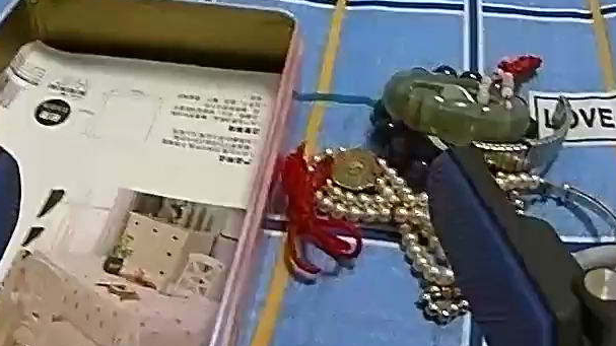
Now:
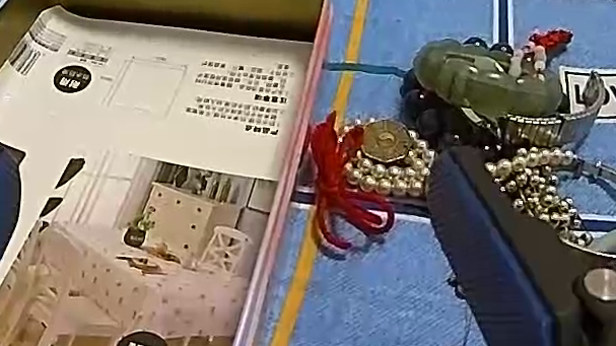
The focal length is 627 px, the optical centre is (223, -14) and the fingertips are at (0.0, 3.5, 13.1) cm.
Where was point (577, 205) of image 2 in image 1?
[550, 224]
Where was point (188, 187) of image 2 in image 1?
[164, 216]
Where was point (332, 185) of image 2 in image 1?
[302, 212]
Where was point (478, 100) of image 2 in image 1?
[445, 128]
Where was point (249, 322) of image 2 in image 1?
[218, 344]
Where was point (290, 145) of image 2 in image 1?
[260, 175]
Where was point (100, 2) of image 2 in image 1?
[79, 36]
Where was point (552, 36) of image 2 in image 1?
[521, 62]
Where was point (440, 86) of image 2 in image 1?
[407, 115]
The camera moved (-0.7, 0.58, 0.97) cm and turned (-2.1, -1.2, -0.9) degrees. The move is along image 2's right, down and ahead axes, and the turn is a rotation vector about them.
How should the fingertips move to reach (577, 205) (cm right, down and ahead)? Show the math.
In image 1: (550, 224)
Lens distortion: too large to triangulate
Estimated depth ~ 22.3 cm
Right of the camera ~ 15.0 cm
Down from the camera ~ 9.3 cm
Offset = (right, down, depth) - fingertips = (15.0, 9.3, 22.3) - (0.0, 3.5, 13.1) = (15.0, 5.8, 9.2) cm
If I closed now, would that point be between the fingertips? no
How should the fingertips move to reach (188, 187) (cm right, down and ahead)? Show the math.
In image 1: (164, 216)
Lens distortion: too large to triangulate
Estimated depth ~ 25.2 cm
Right of the camera ~ -1.5 cm
Down from the camera ~ 8.4 cm
Offset = (right, down, depth) - fingertips = (-1.5, 8.4, 25.2) - (0.0, 3.5, 13.1) = (-1.5, 4.9, 12.1) cm
If I closed now, would that point be between the fingertips? no
